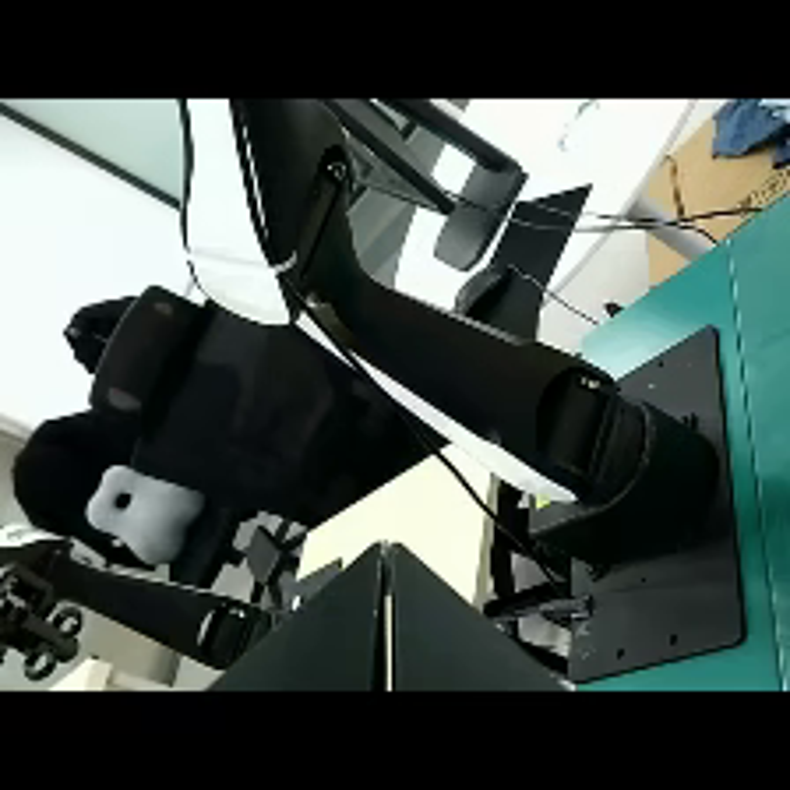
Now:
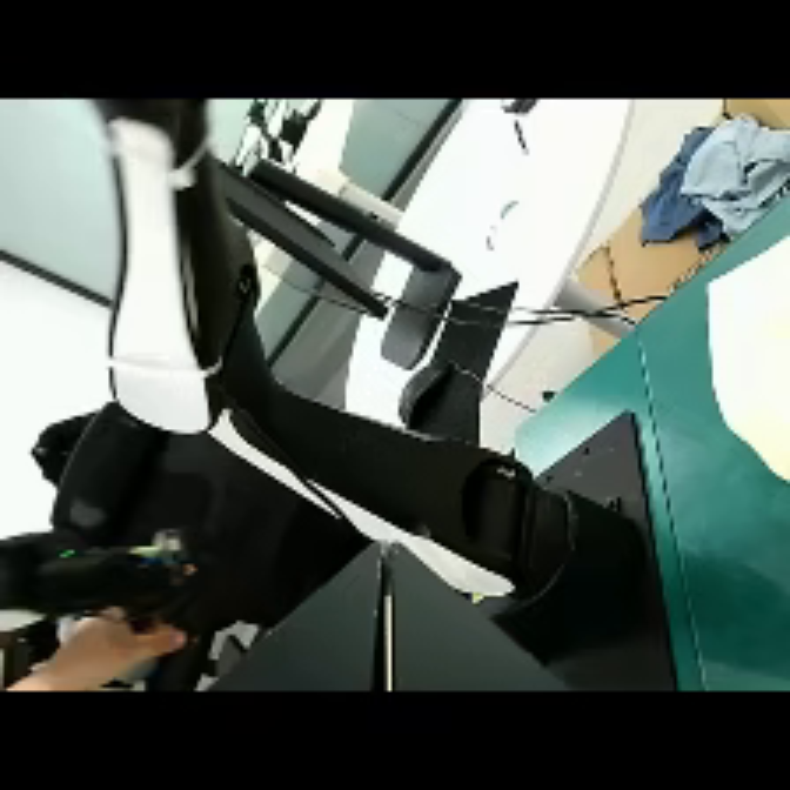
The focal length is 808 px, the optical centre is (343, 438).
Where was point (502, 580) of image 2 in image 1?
[566, 492]
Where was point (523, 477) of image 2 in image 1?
[606, 387]
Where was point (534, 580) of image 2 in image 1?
[601, 492]
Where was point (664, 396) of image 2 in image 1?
[752, 313]
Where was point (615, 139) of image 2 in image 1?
out of view
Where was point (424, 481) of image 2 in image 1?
[503, 384]
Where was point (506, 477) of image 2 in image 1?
[588, 386]
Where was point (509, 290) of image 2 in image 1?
[583, 192]
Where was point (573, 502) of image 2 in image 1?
[650, 414]
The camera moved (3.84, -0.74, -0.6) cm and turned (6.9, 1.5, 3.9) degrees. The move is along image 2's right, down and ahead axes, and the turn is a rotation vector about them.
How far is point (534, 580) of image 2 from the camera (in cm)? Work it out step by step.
Same point in image 1: (601, 492)
Lens distortion: small
Without the rotation = (601, 492) rotated by (-6.9, -1.5, -3.9) degrees = (588, 573)
Disparity in x = 588 - 534 = 54 px
Pixels from centre = 588 - 343 = 245 px
Depth = (focal length * move right - pixels from centre * move ahead) / disparity = (808 * 3.84 - 245 * (-0.6)) / 54 = (3102.72 - (-147)) / 54 = 3249.72 / 54 = 60.2 cm
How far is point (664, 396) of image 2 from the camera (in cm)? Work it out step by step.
Same point in image 1: (752, 313)
Lens distortion: small
Without the rotation = (752, 313) rotated by (-6.9, -1.5, -3.9) degrees = (715, 386)
Disparity in x = 715 - 664 = 51 px
Pixels from centre = 715 - 343 = 372 px
Depth = (focal length * move right - pixels from centre * move ahead) / disparity = (808 * 3.84 - 372 * (-0.6)) / 51 = (3102.72 - (-223.2)) / 51 = 3325.92 / 51 = 65.2 cm
